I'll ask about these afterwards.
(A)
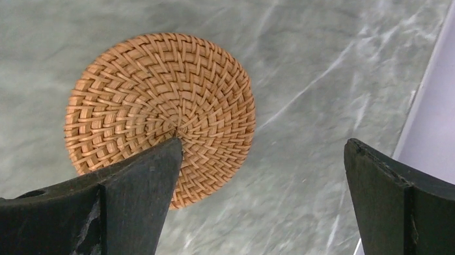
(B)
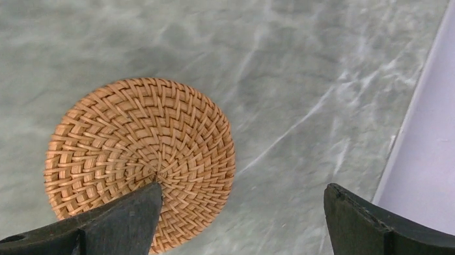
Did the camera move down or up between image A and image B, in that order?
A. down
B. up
B
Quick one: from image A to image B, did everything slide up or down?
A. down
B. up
A
